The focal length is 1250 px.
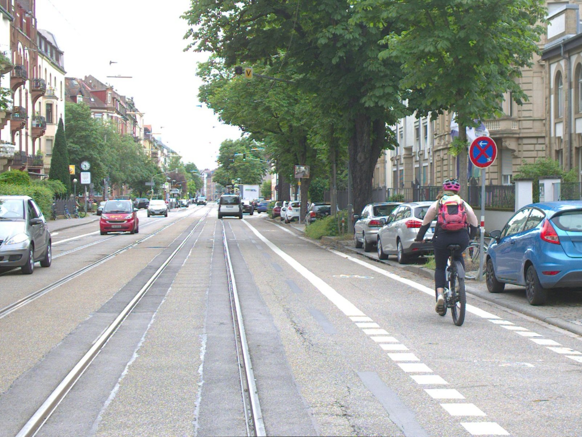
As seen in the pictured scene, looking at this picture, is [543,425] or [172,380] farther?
[172,380]

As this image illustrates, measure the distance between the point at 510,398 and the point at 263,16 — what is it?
3788 cm

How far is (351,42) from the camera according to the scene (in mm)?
38297

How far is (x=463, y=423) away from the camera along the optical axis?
28.2 ft

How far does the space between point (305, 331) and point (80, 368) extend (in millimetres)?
3673

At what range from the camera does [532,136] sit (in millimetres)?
66852

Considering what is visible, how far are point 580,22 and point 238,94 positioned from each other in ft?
91.8

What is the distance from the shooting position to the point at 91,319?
1531cm

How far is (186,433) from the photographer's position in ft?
26.2

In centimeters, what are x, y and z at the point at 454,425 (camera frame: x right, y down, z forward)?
(111, 140, 846)

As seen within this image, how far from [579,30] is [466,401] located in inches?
1825

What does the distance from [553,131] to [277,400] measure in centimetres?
5906

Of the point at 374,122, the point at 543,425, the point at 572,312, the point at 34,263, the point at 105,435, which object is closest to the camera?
the point at 105,435

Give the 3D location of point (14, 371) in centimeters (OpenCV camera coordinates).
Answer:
(-239, 131, 1076)

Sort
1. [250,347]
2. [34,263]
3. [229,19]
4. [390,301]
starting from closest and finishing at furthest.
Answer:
[250,347] → [390,301] → [34,263] → [229,19]

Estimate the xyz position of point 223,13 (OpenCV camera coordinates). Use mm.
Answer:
(-2675, -8079, 49392)

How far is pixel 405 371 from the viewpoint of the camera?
36.3 feet

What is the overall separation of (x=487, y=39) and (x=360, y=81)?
1771 centimetres

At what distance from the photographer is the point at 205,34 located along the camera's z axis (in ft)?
154

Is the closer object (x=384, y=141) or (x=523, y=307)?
(x=523, y=307)

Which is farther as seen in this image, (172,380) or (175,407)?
(172,380)

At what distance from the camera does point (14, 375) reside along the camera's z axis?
10424 mm

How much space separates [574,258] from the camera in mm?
17009
